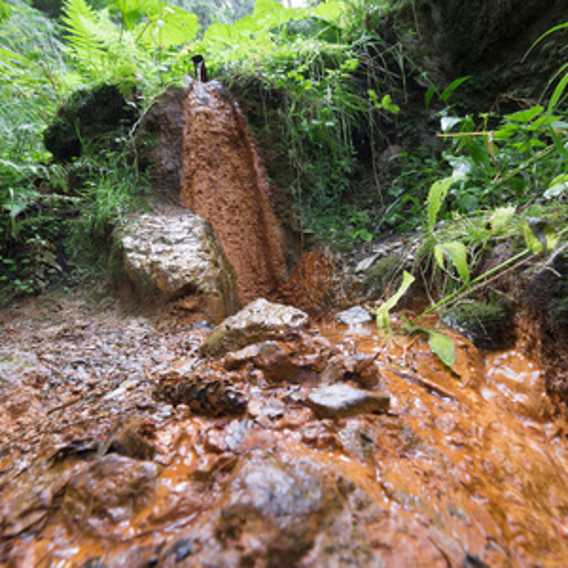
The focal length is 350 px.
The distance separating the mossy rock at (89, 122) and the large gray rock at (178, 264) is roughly 0.89 m.
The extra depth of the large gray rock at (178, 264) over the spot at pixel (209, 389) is 0.52 m.
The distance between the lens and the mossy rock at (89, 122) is 1.58 m.
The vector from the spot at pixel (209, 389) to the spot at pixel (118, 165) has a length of 1.23 m.
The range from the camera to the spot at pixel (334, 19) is 1.69 m.
